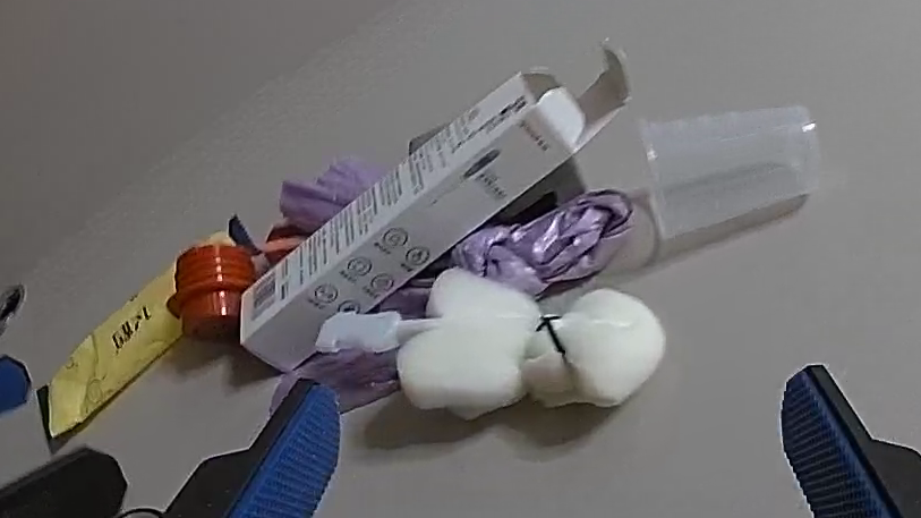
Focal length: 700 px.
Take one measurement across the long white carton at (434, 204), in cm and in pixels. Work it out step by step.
Real span ~ 3.4 cm
Endpoints: (402, 161), (460, 239)
Apparent span = sqrt((460 - 402)**2 + (239 - 161)**2) = 97 px
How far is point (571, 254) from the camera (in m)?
0.233
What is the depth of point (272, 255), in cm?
28.2
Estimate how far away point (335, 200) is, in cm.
27.3
